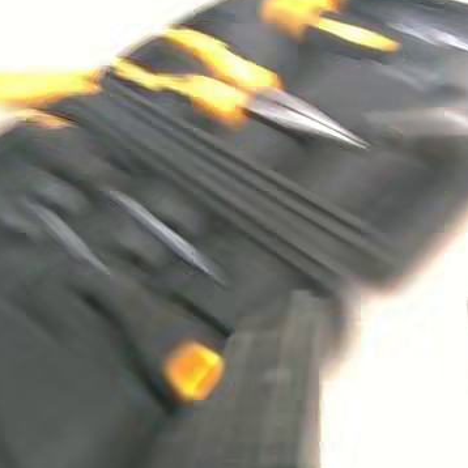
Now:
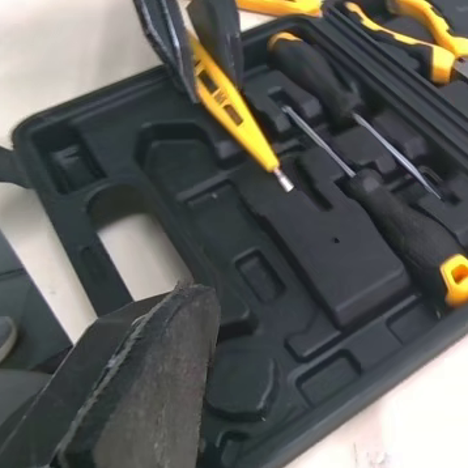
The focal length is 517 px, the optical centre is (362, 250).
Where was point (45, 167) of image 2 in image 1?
out of view
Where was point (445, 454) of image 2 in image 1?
out of view
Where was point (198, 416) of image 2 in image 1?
on the gripper
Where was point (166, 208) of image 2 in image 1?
out of view
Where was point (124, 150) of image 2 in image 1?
out of view
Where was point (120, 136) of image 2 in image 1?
out of view
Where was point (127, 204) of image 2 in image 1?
out of view
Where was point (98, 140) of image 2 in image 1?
out of view
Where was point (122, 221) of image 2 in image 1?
out of view
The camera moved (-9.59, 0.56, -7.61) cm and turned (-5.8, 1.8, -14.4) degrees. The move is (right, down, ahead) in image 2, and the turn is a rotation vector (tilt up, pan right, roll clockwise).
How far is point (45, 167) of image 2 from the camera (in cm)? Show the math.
In image 1: out of view, so can't triangulate
Depth by eye ≈ 26.4 cm
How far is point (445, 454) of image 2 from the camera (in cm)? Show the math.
In image 1: out of view, so can't triangulate
Depth by eye ≈ 21.1 cm
